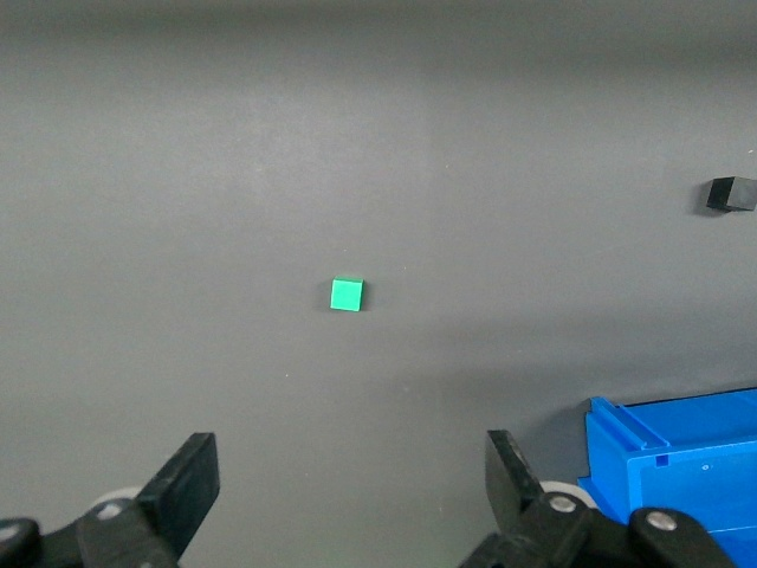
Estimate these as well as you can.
Operator: Compared to 5 centimetres, is the green cube near (348,289) wider?
Robot: no
Operator: What's the camera's distance to the green cube near (348,289)? A rough figure will do. Spell it out.
Robot: fifty-seven centimetres
